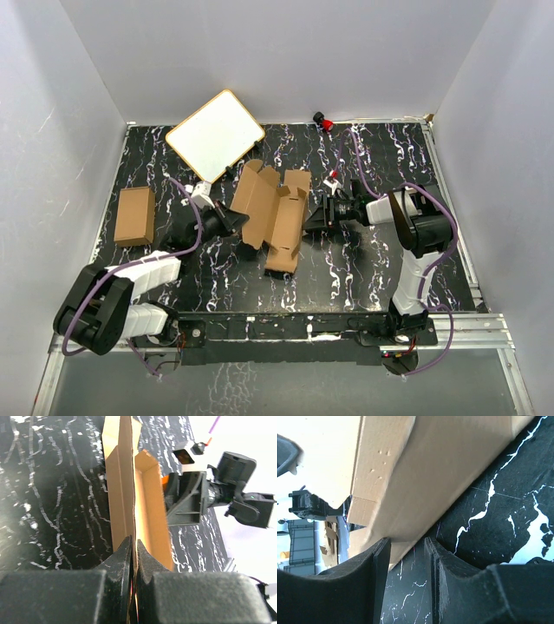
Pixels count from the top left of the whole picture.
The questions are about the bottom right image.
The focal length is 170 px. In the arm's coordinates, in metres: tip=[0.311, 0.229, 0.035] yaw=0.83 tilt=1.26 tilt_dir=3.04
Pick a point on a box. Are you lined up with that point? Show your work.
Box: pixel (420, 471)
Spot straight below the gripper: (417, 540)
Gap right in the image ≈ 0.047 m
Gap up in the image ≈ 0.046 m
Image right, in the arm's axes = (cos(yaw), sin(yaw)) = (cos(0.83), sin(0.83)) = (0.675, 0.738)
Image up, in the arm's axes = (-sin(yaw), cos(yaw)) = (-0.738, 0.675)
Move = gap right × image right + gap up × image up = 0.047 × (0.675, 0.738) + 0.046 × (-0.738, 0.675) = (-0.002, 0.066) m
Target = tip + move = (0.311, 0.229) + (-0.002, 0.066) = (0.309, 0.295) m
Length of the move = √((-0.002)² + 0.066²) = 0.066 m
Lined up (within 0.02 m)? 0.066 ≥ 0.02, so no
